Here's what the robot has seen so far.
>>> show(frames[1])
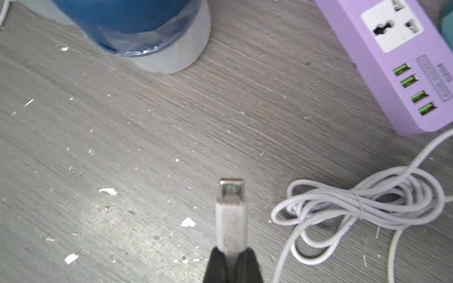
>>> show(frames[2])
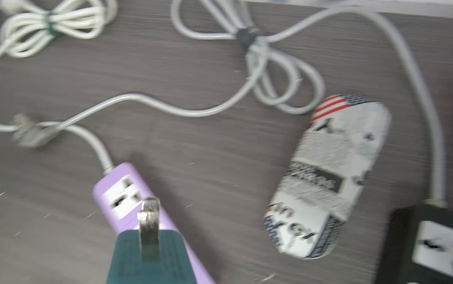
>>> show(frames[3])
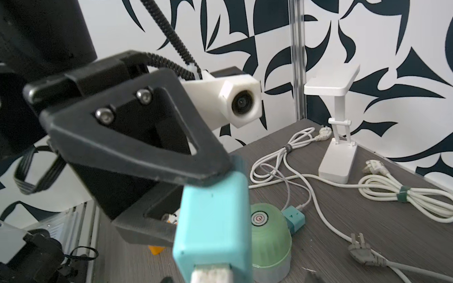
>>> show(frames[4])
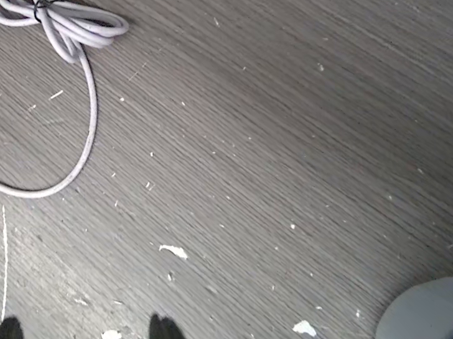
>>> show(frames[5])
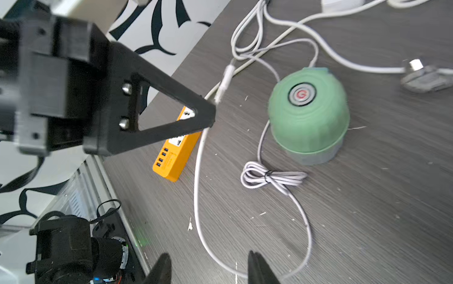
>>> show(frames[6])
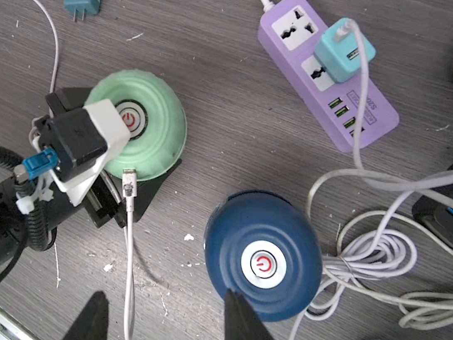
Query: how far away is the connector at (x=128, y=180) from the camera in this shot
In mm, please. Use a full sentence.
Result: By my estimate, the connector at (x=128, y=180) is 208 mm from the camera.
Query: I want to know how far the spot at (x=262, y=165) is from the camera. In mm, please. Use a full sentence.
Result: From the lens, the spot at (x=262, y=165) is about 321 mm away.
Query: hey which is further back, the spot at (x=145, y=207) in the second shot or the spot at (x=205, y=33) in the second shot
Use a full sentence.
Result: Given the spot at (x=145, y=207) in the second shot and the spot at (x=205, y=33) in the second shot, the farther one from the lens is the spot at (x=205, y=33) in the second shot.
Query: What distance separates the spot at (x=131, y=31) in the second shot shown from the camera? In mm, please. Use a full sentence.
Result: The distance between the camera and the spot at (x=131, y=31) in the second shot shown comes out to 364 mm.
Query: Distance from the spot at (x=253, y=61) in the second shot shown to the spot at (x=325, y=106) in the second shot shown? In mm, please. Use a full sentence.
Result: The estimated distance from the spot at (x=253, y=61) in the second shot shown to the spot at (x=325, y=106) in the second shot shown is 95 mm.
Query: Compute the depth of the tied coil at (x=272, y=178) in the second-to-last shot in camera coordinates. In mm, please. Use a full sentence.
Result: The z-distance from the camera to the tied coil at (x=272, y=178) in the second-to-last shot is 300 mm.
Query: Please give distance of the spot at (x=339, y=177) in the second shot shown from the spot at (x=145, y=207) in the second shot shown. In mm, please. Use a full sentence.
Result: The vector from the spot at (x=339, y=177) in the second shot shown to the spot at (x=145, y=207) in the second shot shown has a length of 215 mm.
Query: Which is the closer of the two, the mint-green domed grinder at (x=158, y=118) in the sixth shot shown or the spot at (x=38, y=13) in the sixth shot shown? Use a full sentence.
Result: Between the mint-green domed grinder at (x=158, y=118) in the sixth shot shown and the spot at (x=38, y=13) in the sixth shot shown, the lens is nearest to the mint-green domed grinder at (x=158, y=118) in the sixth shot shown.
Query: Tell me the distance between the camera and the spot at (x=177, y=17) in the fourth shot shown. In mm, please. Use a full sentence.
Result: The scene depth at the spot at (x=177, y=17) in the fourth shot shown is 247 mm.
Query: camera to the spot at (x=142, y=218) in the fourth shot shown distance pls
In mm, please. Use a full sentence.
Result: The distance between the camera and the spot at (x=142, y=218) in the fourth shot shown comes out to 250 mm.
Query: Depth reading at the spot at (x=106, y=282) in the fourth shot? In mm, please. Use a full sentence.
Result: The image puts the spot at (x=106, y=282) in the fourth shot at a depth of 251 mm.
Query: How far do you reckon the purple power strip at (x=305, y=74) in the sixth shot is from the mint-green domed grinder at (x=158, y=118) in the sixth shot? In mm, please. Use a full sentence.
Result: The distance separating the purple power strip at (x=305, y=74) in the sixth shot and the mint-green domed grinder at (x=158, y=118) in the sixth shot is roughly 162 mm.
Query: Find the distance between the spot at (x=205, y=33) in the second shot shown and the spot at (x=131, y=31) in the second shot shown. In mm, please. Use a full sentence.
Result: From the spot at (x=205, y=33) in the second shot shown to the spot at (x=131, y=31) in the second shot shown it is 108 mm.
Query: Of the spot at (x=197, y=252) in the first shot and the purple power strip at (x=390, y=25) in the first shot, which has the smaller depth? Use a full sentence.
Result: Comparing the spot at (x=197, y=252) in the first shot and the purple power strip at (x=390, y=25) in the first shot, the smaller distance from the camera belongs to the purple power strip at (x=390, y=25) in the first shot.
